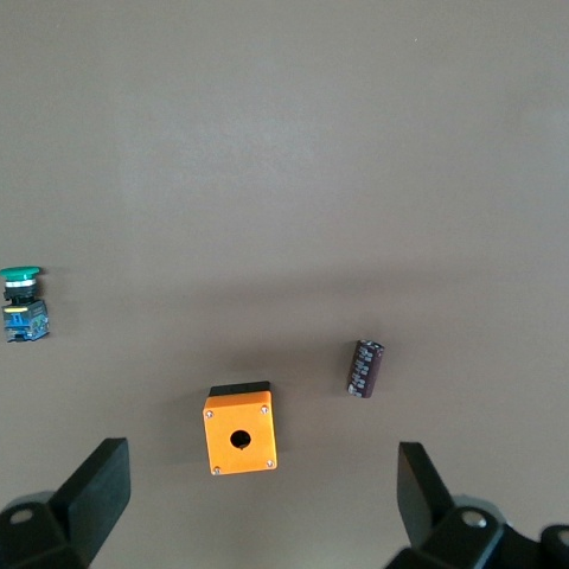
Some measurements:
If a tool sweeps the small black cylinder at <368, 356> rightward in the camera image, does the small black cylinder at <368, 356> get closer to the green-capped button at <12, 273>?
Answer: no
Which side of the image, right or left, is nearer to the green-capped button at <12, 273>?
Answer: left
